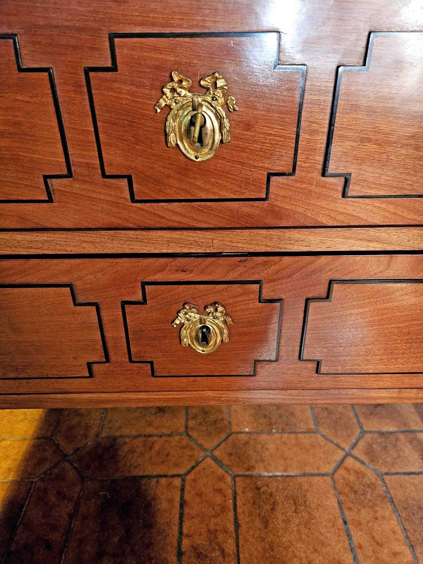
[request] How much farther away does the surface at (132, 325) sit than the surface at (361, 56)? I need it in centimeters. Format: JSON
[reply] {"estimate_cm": 13.6}
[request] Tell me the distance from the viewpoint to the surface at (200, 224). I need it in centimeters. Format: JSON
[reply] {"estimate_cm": 50.9}
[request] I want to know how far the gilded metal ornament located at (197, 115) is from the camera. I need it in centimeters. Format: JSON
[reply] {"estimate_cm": 44.6}
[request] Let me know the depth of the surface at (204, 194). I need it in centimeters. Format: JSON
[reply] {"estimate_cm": 49.2}
